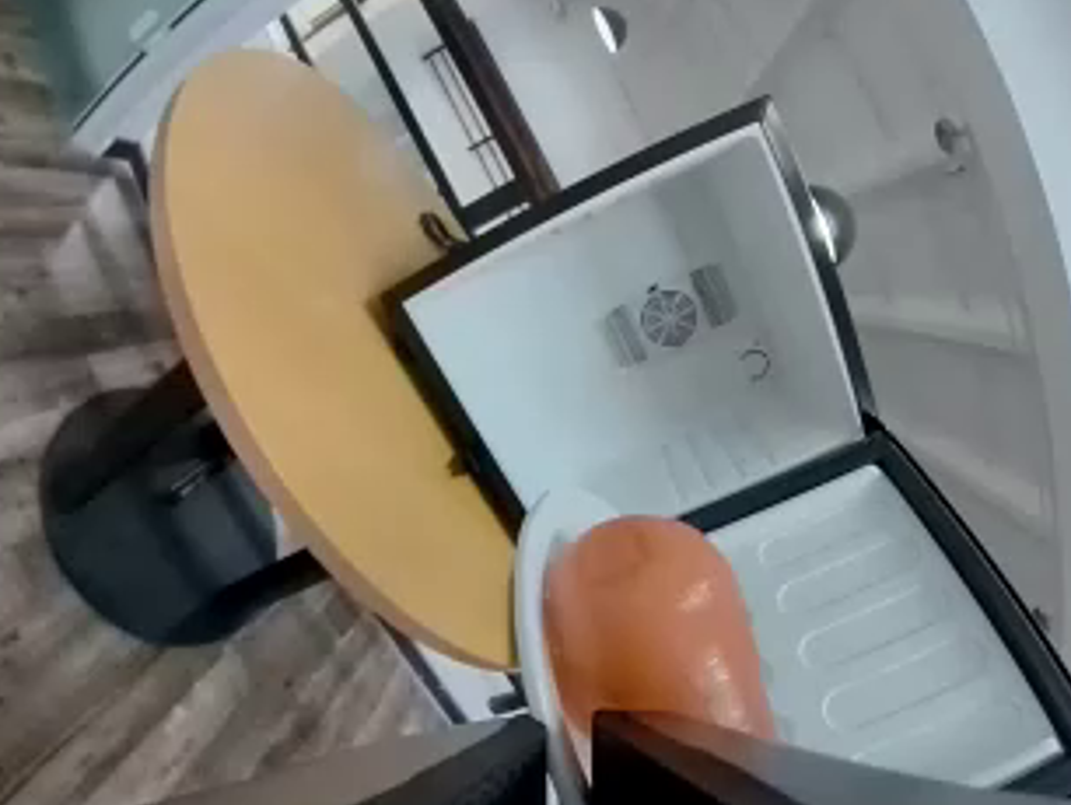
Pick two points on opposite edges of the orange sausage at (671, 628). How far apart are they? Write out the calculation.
Physical span ≈ 4.6 cm
Opposite edges: (547, 628), (750, 628)
Span in the image = 750 - 547 = 203 px
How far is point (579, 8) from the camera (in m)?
3.627
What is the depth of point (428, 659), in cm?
157.0
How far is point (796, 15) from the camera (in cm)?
301.5
